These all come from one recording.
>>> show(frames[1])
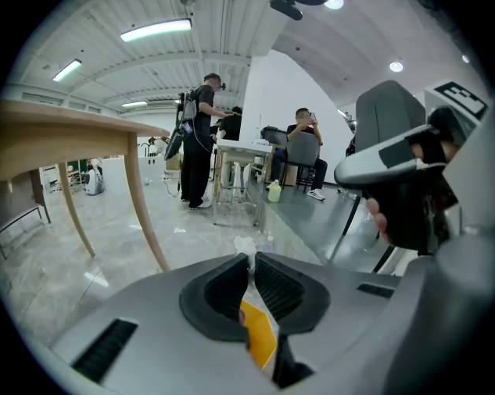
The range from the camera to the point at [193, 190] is 4.2 feet.
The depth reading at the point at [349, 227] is 2.4 feet.
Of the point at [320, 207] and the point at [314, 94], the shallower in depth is the point at [320, 207].
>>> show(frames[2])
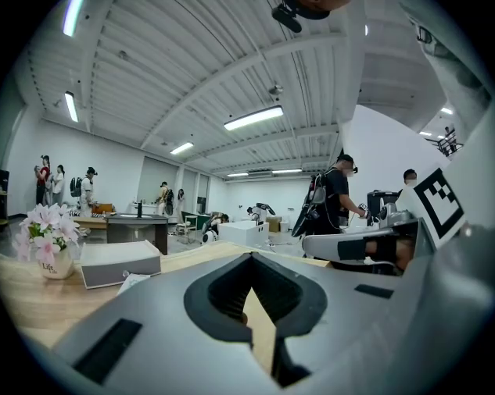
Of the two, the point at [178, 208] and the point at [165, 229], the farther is the point at [178, 208].
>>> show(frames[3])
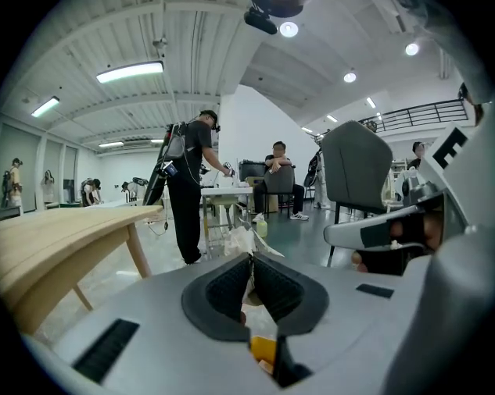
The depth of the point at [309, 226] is 4.6 feet.
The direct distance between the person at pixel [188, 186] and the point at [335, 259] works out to 4.2 feet.
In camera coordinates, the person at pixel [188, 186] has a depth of 3.1 feet.
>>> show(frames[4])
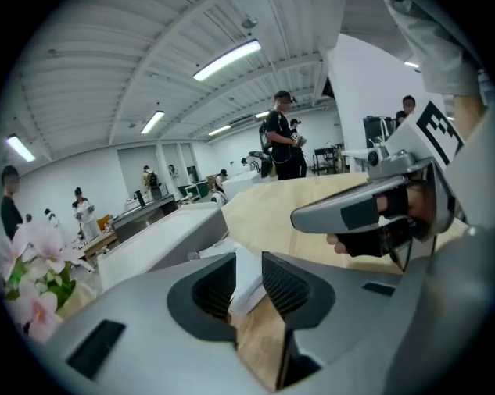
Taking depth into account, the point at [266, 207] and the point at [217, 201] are 6.8 feet apart.
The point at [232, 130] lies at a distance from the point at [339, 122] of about 15.1 feet.
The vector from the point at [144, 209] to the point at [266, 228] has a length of 4.4 feet.
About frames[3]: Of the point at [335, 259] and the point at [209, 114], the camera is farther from the point at [209, 114].
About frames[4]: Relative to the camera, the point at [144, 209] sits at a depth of 3.3 feet.
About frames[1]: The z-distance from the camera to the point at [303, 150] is 4.6 feet.
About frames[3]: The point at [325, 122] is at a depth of 21.1 feet.
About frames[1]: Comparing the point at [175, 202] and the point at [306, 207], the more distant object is the point at [175, 202].
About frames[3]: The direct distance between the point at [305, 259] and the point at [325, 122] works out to 31.1 feet.
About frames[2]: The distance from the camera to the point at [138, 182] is 10.5 feet.
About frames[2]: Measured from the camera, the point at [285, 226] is 16.1 feet away.
